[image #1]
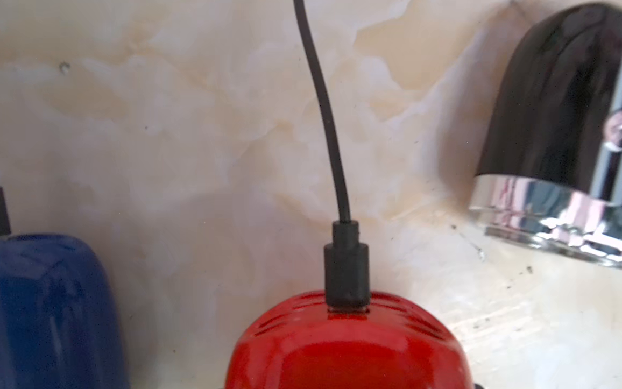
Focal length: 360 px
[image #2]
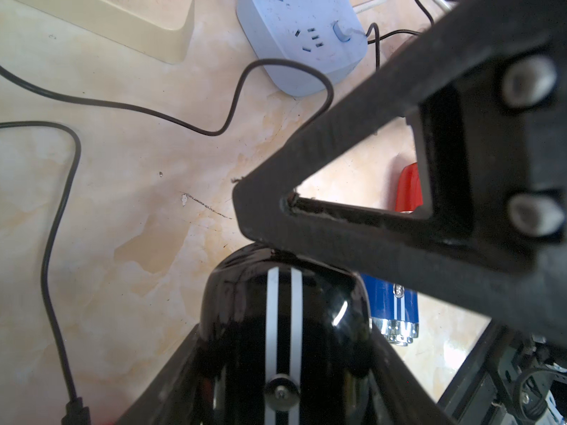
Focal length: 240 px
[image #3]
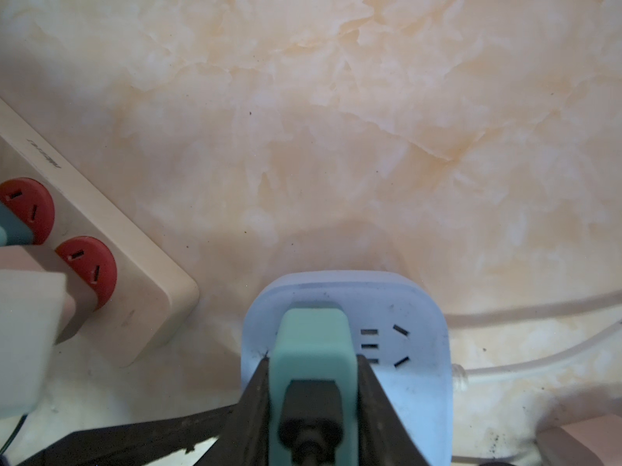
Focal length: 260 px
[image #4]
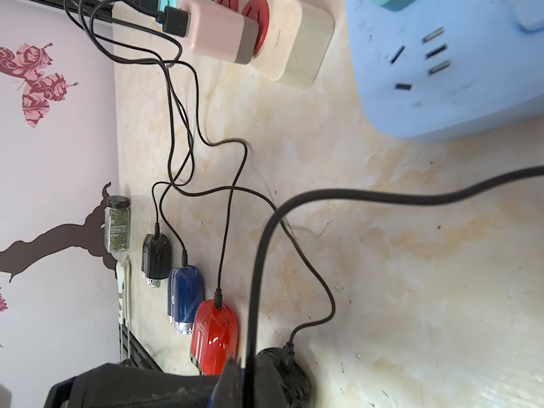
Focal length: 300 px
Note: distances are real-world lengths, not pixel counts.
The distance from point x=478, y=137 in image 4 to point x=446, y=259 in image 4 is 0.054 m.
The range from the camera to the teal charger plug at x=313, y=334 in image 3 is 0.087 m.
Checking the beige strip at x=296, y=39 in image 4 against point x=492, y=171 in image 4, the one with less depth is point x=492, y=171 in image 4.
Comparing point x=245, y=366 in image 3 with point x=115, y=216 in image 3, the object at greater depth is point x=115, y=216 in image 3.
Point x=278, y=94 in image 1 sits 0.126 m from the camera.
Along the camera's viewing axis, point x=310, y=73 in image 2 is 0.177 m out.
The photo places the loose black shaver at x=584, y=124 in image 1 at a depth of 0.094 m.
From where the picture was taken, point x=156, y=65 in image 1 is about 0.126 m away.
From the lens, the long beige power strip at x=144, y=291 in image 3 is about 0.135 m away.
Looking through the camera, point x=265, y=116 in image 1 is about 0.126 m away.
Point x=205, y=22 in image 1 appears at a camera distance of 0.126 m.
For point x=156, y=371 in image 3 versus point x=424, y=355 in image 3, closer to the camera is point x=424, y=355 in image 3.
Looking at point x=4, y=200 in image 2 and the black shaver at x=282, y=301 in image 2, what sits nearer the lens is the black shaver at x=282, y=301 in image 2.
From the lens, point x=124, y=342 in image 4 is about 0.688 m away.
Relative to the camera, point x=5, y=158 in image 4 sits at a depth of 0.604 m.
